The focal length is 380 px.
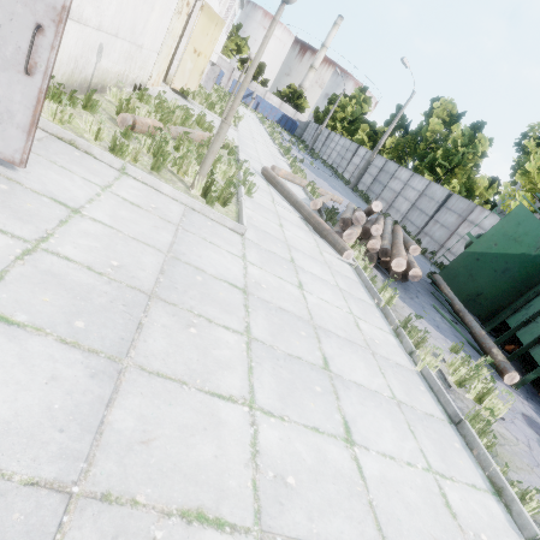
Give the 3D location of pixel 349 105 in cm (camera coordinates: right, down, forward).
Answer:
(1167, -2352, 5889)

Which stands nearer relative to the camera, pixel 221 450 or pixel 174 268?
pixel 221 450

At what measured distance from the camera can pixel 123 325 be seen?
9.89 feet

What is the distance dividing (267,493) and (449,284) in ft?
40.4

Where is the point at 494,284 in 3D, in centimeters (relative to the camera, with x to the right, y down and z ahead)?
(741, 51, 1241)

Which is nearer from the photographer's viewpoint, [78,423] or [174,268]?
[78,423]

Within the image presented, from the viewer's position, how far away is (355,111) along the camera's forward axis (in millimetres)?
58319

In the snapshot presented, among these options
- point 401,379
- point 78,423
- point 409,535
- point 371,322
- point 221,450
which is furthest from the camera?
point 371,322

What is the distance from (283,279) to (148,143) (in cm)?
404

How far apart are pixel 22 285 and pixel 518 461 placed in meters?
6.00

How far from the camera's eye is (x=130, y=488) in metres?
1.91

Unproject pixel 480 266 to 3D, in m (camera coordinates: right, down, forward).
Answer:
(6.94, -0.07, 12.51)

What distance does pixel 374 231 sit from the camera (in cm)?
1101

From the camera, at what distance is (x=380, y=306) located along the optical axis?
295 inches

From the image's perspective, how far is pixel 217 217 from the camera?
6425 mm

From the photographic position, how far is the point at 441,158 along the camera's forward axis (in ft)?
96.3

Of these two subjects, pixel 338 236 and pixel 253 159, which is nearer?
pixel 338 236

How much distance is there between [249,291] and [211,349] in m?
1.56

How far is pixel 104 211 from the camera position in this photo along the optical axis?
15.0 ft

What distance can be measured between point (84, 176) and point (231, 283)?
233cm

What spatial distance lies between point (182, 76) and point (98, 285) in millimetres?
19736

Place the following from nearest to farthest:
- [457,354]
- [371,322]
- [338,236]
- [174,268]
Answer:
[174,268]
[371,322]
[457,354]
[338,236]

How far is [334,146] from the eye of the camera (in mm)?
51014
